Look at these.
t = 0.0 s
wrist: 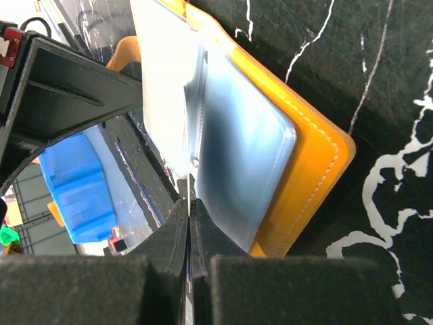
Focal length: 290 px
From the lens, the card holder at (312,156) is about 0.095 meters away.
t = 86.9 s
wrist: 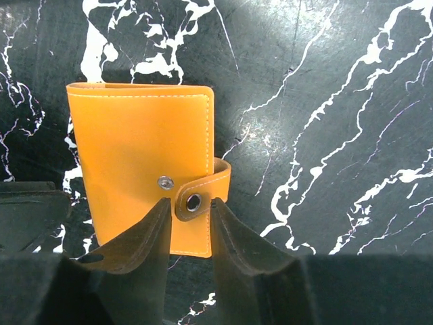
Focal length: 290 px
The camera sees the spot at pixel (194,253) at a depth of 0.180 meters.
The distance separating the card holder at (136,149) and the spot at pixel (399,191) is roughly 0.165 meters.
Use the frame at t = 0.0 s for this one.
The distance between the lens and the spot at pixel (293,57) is 0.101 meters.
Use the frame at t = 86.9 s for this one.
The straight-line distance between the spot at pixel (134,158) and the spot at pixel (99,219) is 0.052 meters.
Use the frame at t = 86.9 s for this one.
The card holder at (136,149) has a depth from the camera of 0.149 meters.
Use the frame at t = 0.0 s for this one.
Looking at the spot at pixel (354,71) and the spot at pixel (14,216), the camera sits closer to the spot at pixel (354,71).
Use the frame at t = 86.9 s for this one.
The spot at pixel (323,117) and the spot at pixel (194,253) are 0.109 meters apart.
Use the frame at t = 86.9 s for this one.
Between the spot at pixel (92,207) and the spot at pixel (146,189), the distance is 0.039 meters.
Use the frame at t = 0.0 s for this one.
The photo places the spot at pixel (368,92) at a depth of 0.084 meters.
